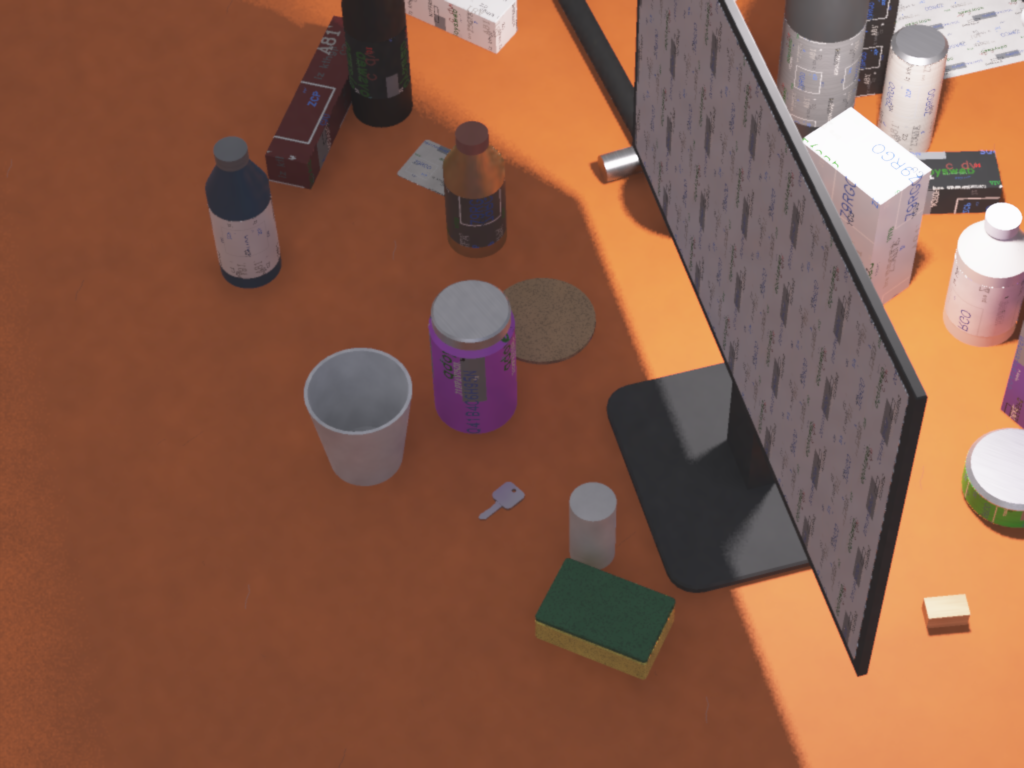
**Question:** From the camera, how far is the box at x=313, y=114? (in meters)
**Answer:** I'd say 2.12 metres.

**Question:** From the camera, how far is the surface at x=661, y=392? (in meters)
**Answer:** I'd say 1.95 metres.

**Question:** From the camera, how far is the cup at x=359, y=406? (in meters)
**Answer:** I'd say 1.92 metres.

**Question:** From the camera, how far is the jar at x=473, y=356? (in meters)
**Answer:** I'd say 1.84 metres.

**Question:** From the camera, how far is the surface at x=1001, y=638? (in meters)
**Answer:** I'd say 1.80 metres.

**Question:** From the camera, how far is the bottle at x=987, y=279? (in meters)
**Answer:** I'd say 1.91 metres.

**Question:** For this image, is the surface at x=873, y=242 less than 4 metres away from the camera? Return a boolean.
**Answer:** True

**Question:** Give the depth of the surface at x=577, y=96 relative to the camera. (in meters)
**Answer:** The surface at x=577, y=96 sits about 2.18 metres away.

